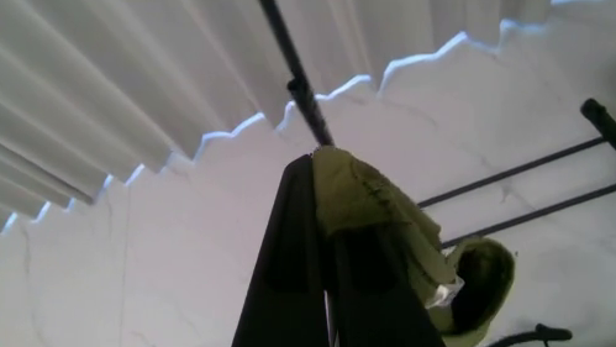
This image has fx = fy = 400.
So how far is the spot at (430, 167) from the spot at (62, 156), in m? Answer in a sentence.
The estimated distance from the spot at (62, 156) to the spot at (430, 167) is 1.37m.

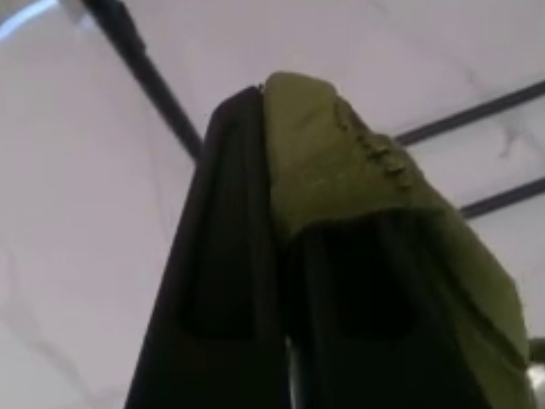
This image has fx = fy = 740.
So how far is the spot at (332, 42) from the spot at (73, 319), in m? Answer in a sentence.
The estimated distance from the spot at (73, 319) to the spot at (332, 42) is 0.62m.

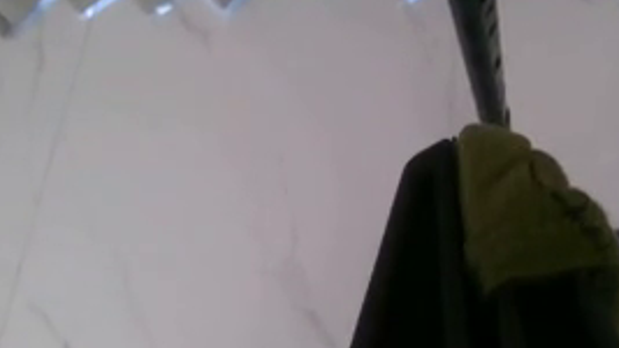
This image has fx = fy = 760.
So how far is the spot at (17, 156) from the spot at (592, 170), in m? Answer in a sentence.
The estimated distance from the spot at (592, 170) to the spot at (17, 156) is 1.12m.

